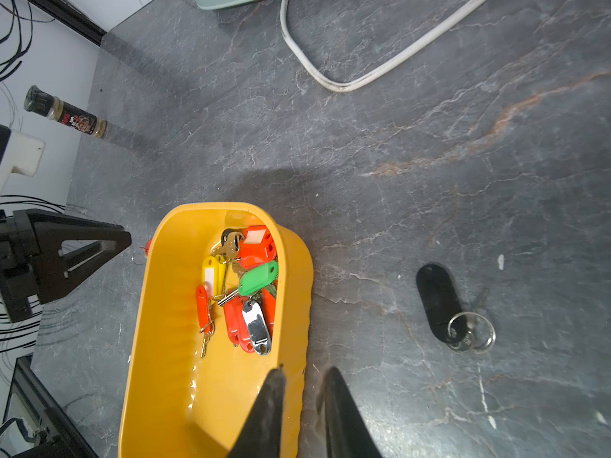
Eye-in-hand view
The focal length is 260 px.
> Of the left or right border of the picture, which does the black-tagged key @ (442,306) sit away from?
Left
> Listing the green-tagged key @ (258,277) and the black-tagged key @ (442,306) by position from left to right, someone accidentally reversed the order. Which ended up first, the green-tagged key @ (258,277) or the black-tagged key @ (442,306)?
The black-tagged key
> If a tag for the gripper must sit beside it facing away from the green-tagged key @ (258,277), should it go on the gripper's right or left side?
Right
